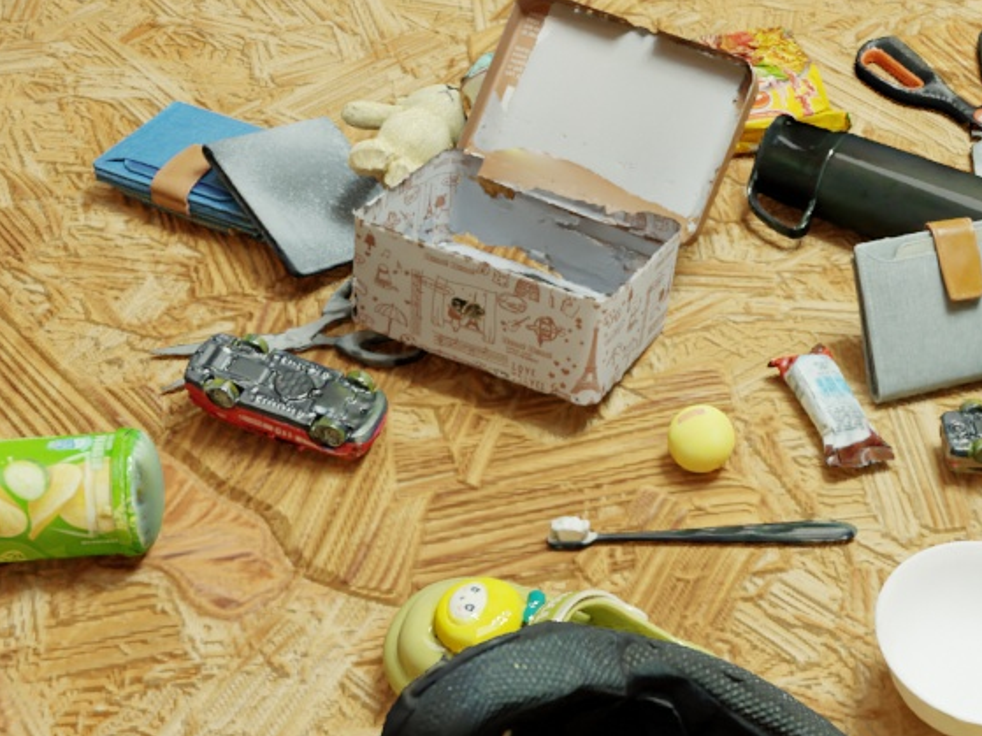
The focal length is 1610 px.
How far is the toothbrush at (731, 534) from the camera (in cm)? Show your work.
Edge pixels: (549, 532), (856, 532)
Actual span parallel to the image plane ≈ 17.8 cm
Span in the image = 856 − 549 = 307 px
Depth = focal length × actual span ÷ span in the image = 1610 × 17.8 ÷ 307 = 93.3 cm
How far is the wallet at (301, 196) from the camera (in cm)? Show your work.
Edge pixels: (257, 130), (352, 260)
Actual span parallel to the image plane ≈ 10.8 cm
Span in the image = √((352 − 257)² + (260 − 130)²) = 161 px
Depth = focal length × actual span ÷ span in the image = 1610 × 10.8 ÷ 161 = 108.0 cm
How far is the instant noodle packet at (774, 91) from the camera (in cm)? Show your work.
Edge pixels: (723, 34), (752, 153)
Actual span parallel to the image plane ≈ 9.2 cm
Span in the image = √((752 − 723)² + (153 − 34)²) = 122 px
Depth = focal length × actual span ÷ span in the image = 1610 × 9.2 ÷ 122 = 121.4 cm
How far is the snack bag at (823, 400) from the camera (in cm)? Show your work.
Edge pixels: (799, 354), (865, 468)
Actual span parallel to the image plane ≈ 8.2 cm
Span in the image = √((865 − 799)² + (468 − 354)²) = 132 px
Depth = focal length × actual span ÷ span in the image = 1610 × 8.2 ÷ 132 = 100.0 cm
